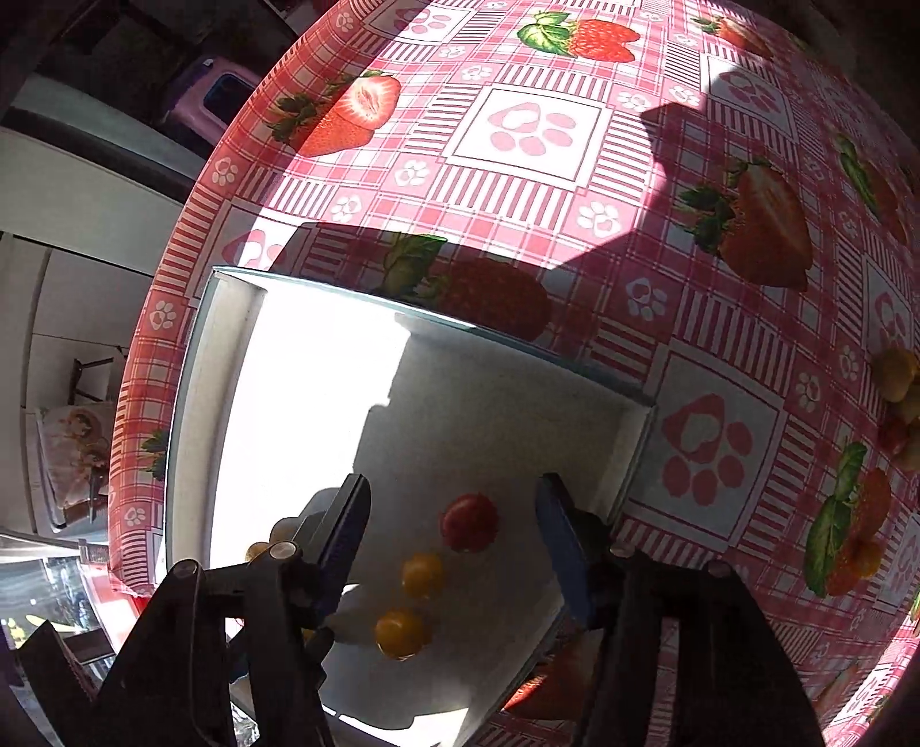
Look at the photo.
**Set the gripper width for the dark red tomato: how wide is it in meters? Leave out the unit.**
0.022

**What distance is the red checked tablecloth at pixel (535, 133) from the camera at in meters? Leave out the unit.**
0.142

